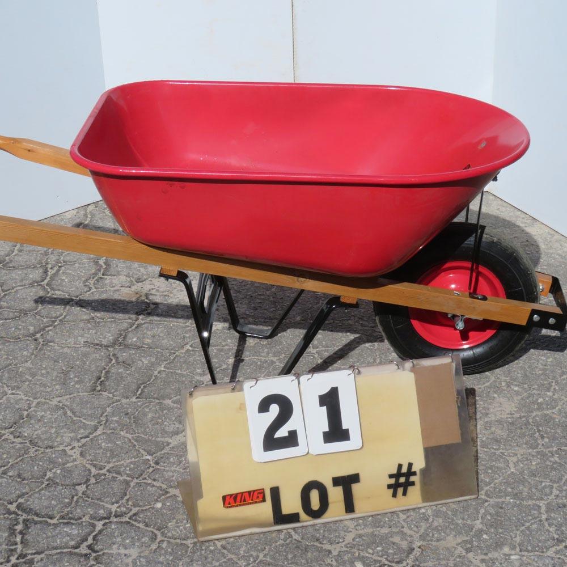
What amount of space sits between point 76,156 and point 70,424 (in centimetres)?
104

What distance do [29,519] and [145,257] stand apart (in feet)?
2.94

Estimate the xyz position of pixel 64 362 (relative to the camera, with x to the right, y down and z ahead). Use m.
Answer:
(-0.91, 0.32, 3.18)

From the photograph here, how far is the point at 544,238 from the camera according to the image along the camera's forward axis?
4.20 m

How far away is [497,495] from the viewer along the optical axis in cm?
247

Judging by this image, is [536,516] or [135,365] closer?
[536,516]

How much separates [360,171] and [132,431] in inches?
52.6

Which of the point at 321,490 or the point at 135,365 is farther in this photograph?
the point at 135,365

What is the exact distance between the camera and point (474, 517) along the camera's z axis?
2.38m

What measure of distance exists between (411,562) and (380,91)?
1.71m

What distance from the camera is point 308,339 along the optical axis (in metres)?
2.65

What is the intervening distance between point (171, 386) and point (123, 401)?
0.64ft

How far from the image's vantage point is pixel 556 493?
8.11 ft

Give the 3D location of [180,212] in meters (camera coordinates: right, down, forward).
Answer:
(-0.32, -0.22, 2.37)

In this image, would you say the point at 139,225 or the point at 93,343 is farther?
the point at 93,343

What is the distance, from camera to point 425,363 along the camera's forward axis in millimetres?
2391

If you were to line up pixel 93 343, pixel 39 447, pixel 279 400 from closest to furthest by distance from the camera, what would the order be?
pixel 279 400
pixel 39 447
pixel 93 343

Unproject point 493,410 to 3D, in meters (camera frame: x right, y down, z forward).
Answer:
(0.78, 0.47, 2.87)

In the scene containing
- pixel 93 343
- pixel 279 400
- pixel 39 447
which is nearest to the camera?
pixel 279 400

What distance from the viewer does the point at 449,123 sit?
2.86 metres

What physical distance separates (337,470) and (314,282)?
62 centimetres

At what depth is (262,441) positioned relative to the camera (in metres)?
2.29

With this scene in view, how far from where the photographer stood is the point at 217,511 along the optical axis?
7.50 feet
